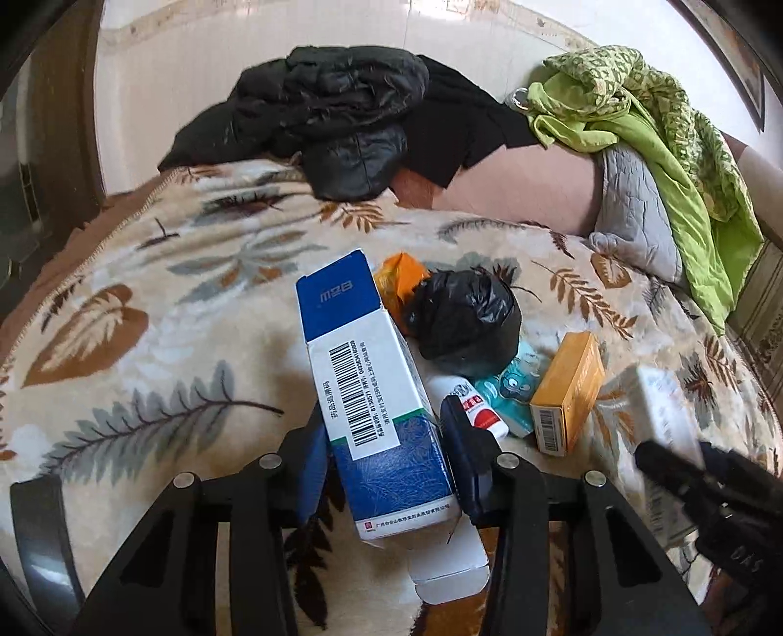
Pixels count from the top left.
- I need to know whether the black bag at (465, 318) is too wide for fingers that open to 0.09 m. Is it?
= no
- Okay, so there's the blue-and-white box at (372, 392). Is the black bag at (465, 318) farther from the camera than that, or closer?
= farther
